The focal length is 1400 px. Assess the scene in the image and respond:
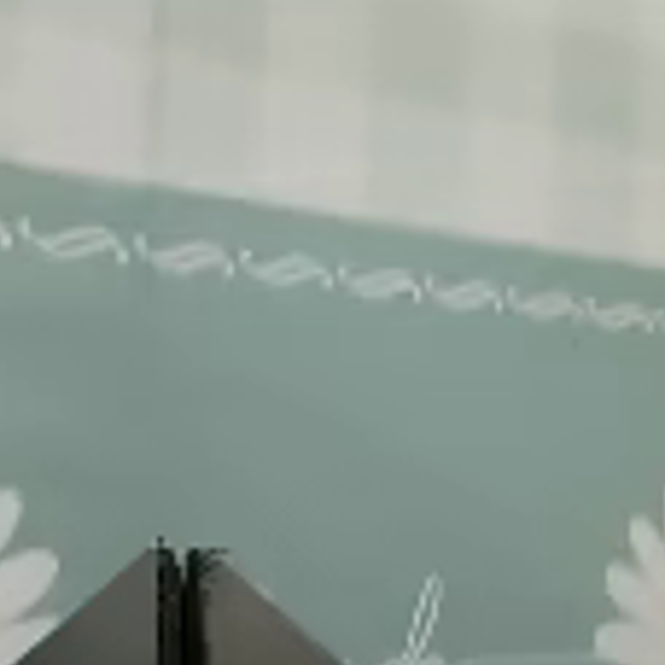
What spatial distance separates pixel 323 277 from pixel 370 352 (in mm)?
28

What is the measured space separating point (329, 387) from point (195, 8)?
0.12m

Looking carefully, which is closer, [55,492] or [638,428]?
[55,492]

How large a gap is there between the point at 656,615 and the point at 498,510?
3.22 inches

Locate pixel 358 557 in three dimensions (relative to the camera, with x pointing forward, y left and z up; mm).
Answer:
(422, -8, -68)

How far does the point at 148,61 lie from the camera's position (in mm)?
391

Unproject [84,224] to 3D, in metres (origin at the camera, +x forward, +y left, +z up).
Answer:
(0.376, 0.067, 0.029)

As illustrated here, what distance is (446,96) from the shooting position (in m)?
0.46

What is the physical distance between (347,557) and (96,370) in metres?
0.10

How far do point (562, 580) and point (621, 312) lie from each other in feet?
0.31

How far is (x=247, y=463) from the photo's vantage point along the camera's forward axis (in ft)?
1.32

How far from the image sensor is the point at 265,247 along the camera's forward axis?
410mm

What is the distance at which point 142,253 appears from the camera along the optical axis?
0.39 metres

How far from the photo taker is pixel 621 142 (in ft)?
1.65

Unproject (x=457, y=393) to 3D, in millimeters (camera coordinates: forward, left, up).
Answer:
(450, -40, -20)

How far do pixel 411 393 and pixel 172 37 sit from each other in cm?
13.1

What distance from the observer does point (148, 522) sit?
38.1 cm

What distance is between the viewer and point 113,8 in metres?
0.39

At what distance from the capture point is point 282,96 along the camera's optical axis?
41.8cm
